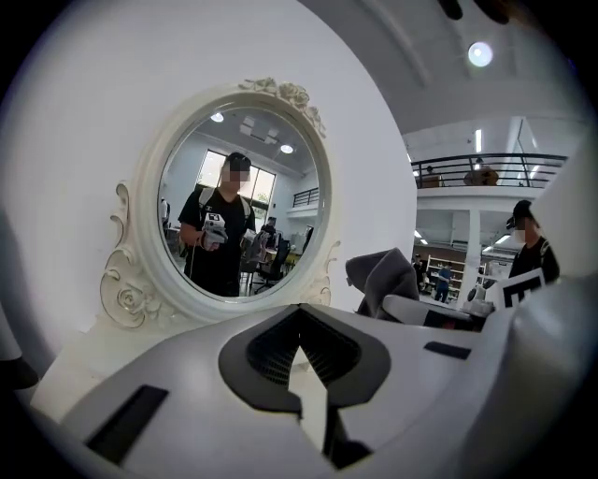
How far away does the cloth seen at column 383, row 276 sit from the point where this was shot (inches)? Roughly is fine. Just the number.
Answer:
7
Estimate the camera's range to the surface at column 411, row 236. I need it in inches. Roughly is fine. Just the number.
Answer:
49
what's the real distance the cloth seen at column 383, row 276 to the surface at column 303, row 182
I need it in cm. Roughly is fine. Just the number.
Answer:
37
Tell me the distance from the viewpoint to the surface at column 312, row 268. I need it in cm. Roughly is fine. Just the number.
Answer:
42
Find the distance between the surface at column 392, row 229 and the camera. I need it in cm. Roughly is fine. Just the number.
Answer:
84
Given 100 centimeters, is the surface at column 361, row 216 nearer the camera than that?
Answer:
yes
